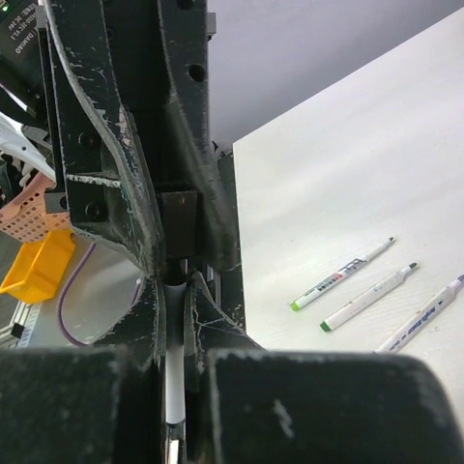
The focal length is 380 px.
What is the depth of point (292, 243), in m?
0.495
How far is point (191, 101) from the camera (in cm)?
13.3
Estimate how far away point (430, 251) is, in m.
0.372
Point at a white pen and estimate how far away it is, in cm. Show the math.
Location: (393, 279)
Edges: (323, 329), (416, 264)
Size in pixels = sqrt((416 - 323)**2 + (329 - 264)**2) = 113 px
Actual size ~ 11.1 cm
Depth = focal length * actual size / size in pixels = 380 * 11.1 / 113 = 37.3 cm
